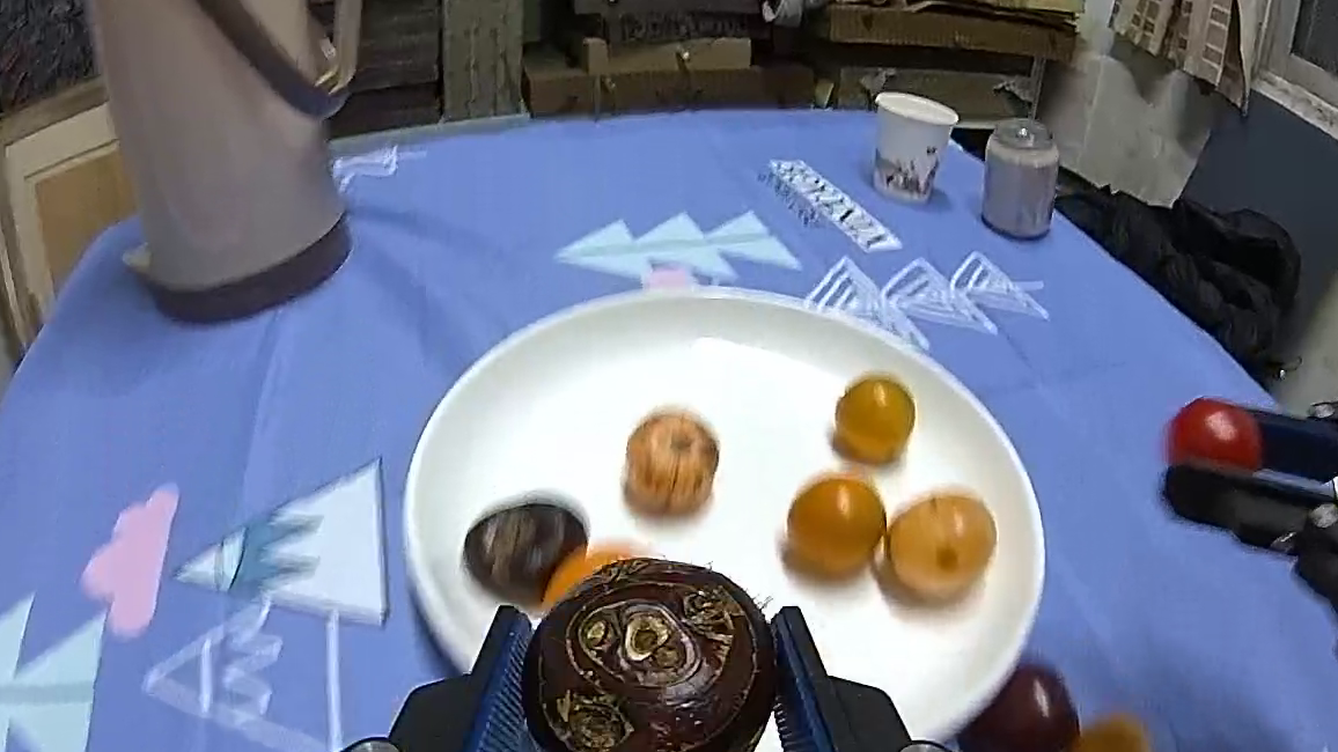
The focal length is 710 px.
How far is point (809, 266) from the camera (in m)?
0.471
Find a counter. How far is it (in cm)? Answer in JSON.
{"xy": [186, 376], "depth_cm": 37.2}
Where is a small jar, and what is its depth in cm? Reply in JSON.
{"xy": [1020, 176], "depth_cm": 49.4}
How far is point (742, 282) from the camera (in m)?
0.449
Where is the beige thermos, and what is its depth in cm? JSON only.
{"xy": [215, 52], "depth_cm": 30.7}
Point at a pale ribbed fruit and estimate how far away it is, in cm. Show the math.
Pixel: (673, 463)
Endpoints: (666, 517), (676, 410)
Span in the image = √((676 - 666)² + (517 - 410)²) = 107 px
Physical span ≈ 4.3 cm
Distance from the camera = focal length × physical span / span in the image = 710 × 4.3 / 107 = 28.5 cm
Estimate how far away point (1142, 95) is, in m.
1.251
